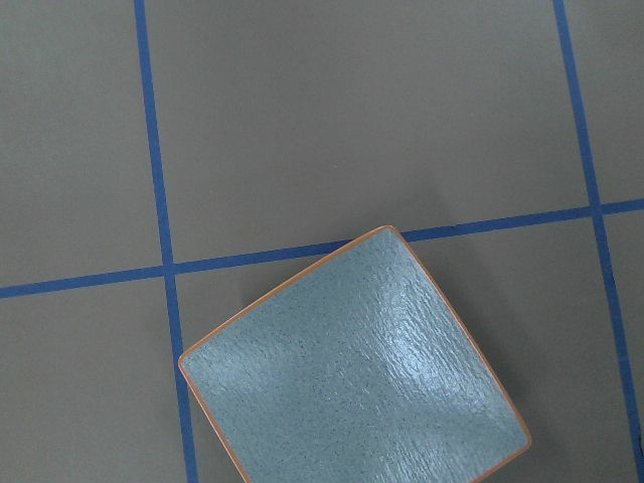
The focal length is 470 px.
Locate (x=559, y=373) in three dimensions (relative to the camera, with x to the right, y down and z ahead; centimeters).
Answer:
(21.9, 12.0, 43.0)

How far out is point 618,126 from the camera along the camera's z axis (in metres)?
0.444

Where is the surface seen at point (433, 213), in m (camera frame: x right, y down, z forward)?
(0.105, -0.028, 0.442)

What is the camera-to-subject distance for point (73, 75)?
458 mm

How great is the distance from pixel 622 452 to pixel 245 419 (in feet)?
1.127

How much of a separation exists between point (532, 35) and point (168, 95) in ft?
1.175

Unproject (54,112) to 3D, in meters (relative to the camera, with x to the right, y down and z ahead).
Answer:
(-0.261, -0.128, 0.456)

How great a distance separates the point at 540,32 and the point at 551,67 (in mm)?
36

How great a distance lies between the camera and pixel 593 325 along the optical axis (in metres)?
0.432

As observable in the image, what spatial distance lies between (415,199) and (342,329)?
0.145m

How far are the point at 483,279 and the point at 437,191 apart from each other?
0.093 metres

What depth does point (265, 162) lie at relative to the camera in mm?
449

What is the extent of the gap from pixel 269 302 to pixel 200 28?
282 millimetres

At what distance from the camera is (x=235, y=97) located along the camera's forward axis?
1.487ft

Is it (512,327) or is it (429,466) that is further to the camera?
(512,327)

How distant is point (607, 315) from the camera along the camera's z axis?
43.2 centimetres

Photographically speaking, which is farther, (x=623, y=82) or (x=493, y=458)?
(x=623, y=82)

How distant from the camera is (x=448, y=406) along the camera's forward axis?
37.3cm

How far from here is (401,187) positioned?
444mm

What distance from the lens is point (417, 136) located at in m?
0.447

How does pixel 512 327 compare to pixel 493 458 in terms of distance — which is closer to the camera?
pixel 493 458
